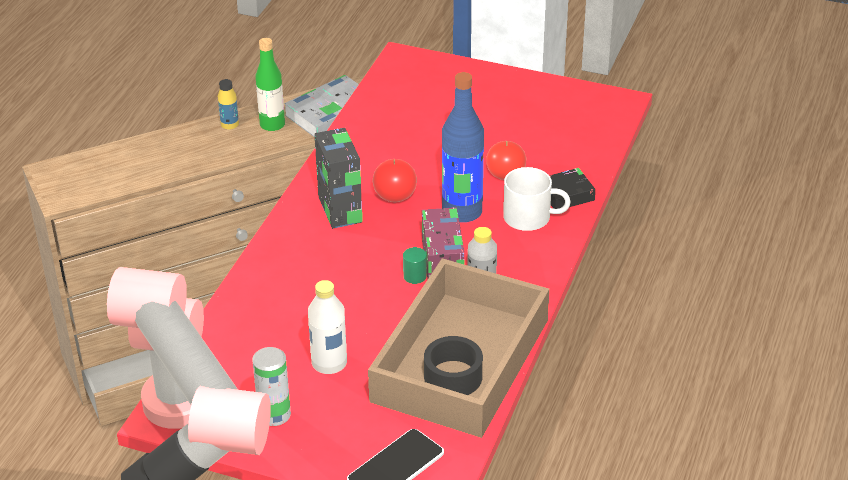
Estimate the camera's range to the cylinder located at (x=414, y=265).
A. 9.4 ft B. 5.7 ft
Answer:
A. 9.4 ft
Compare point (x=94, y=284) with the box located at (x=572, y=188): which one is closer to the camera?
A. the box located at (x=572, y=188) B. point (x=94, y=284)
Answer:
A. the box located at (x=572, y=188)
Where along the depth axis is the bottle located at (x=483, y=250), counting from the camera?
A. 4.6 ft B. 2.2 ft C. 19.2 ft D. 9.3 ft
Answer:
D. 9.3 ft
Measure the straight-line distance from the box located at (x=572, y=188) to the cylinder located at (x=414, y=265).
A. 1.2 ft B. 2.0 ft C. 3.3 ft D. 0.8 ft
Answer:
A. 1.2 ft
Determine whether point (x=475, y=173) is positioned at a distance of less than 20 ft from the camera.
A. No B. Yes
Answer:
B. Yes
Distance, point (x=472, y=322) to the bottle located at (x=483, y=250)?
A. 0.9 ft B. 0.4 ft
Answer:
B. 0.4 ft
ok so point (x=472, y=322) and point (x=193, y=287), which one is further away from the camera in this shot
A. point (x=193, y=287) B. point (x=472, y=322)
Answer:
A. point (x=193, y=287)
